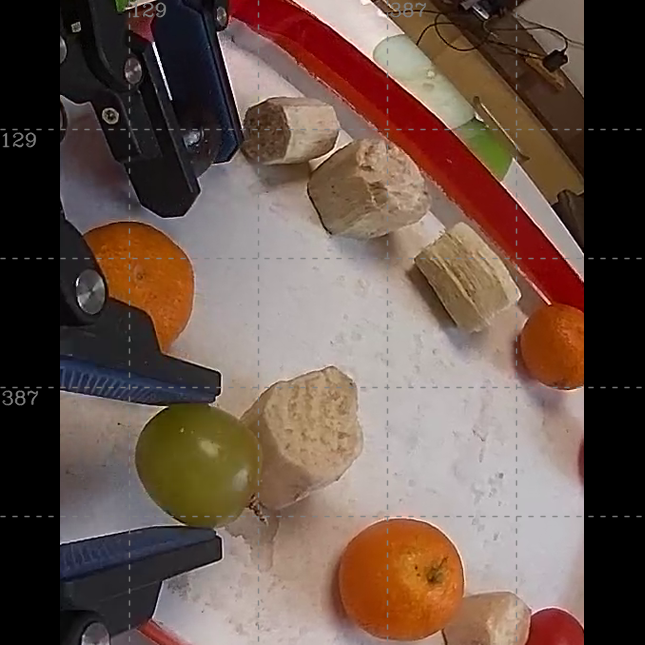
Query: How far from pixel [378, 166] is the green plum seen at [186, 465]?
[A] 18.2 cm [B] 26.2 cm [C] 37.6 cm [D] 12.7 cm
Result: D
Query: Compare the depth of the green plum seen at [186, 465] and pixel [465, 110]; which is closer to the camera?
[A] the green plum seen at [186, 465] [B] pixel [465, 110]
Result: A
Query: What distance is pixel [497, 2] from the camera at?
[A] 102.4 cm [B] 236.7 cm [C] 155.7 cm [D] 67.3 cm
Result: C
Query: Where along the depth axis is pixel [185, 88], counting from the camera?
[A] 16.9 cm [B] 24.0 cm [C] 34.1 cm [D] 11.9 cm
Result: A
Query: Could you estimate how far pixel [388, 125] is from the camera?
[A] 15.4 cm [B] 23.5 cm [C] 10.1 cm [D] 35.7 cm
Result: B
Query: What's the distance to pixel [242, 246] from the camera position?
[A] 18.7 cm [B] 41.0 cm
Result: A
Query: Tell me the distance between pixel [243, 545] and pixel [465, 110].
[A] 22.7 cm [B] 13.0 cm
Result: A
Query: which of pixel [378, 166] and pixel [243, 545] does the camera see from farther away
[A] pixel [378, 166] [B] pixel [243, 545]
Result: A
